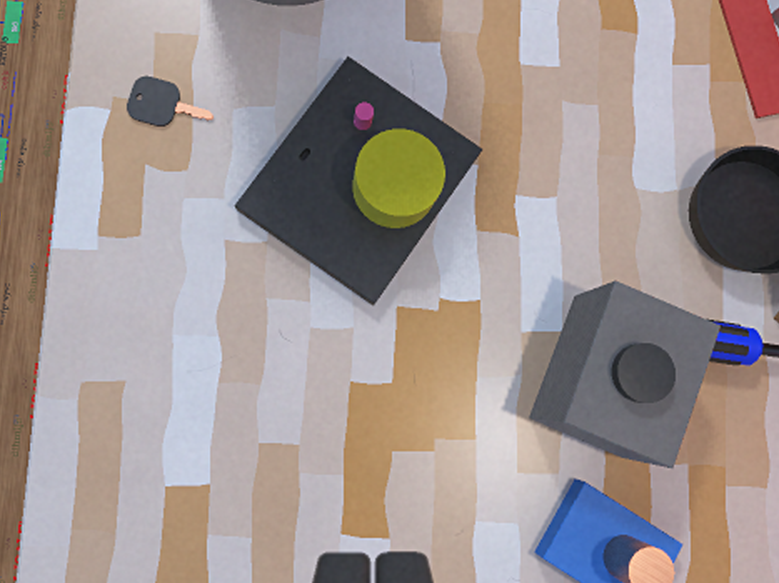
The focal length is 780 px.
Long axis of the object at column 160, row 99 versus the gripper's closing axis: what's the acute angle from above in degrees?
15
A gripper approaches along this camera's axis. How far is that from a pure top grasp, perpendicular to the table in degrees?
9
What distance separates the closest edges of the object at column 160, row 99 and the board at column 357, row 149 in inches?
1.7
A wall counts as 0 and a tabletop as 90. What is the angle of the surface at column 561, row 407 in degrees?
1
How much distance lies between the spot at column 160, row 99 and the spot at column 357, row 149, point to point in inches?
4.7
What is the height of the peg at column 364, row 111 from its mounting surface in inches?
0.7
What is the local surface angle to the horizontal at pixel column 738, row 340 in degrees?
7
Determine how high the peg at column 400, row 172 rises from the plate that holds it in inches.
1.2
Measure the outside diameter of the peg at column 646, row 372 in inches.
1.2
